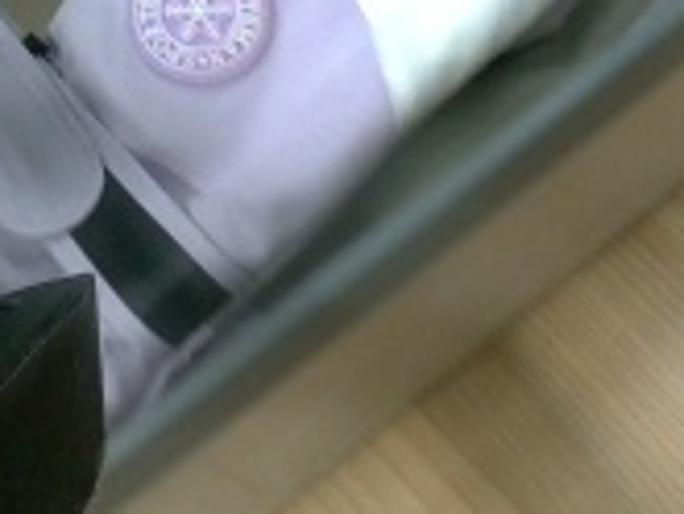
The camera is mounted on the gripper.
[request] Tell me how far into the scene the white-and-lilac glove at x=329, y=26 sits, measured from the camera. Reply in plain English.
[reply] From where the picture was taken, the white-and-lilac glove at x=329, y=26 is about 19.1 cm away.
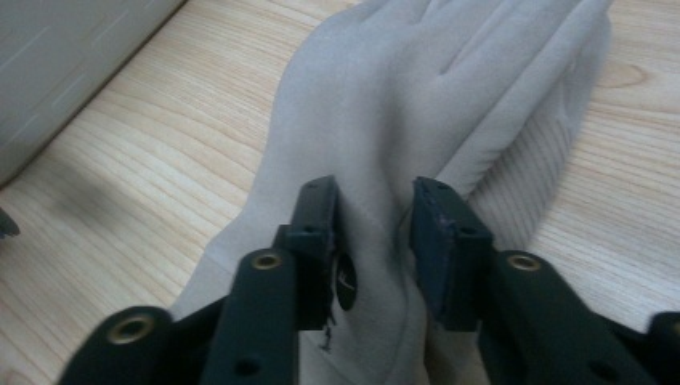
[request] Tell me how far into the scene the glove at x=449, y=89 sits, measured from the camera. Reply in plain English.
[reply] From where the picture was taken, the glove at x=449, y=89 is about 12.1 cm away.
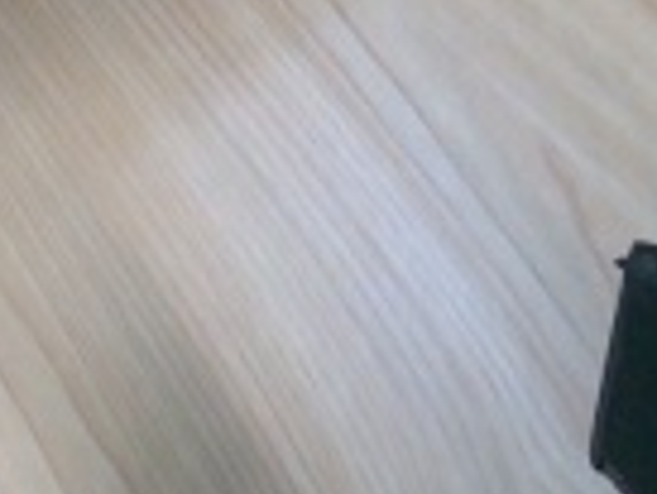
[request] Tell me how far into the scene the point at x=496, y=438 sits, measured from the camera. Reply in plain English.
[reply] From where the picture was taken, the point at x=496, y=438 is about 17.9 cm away.
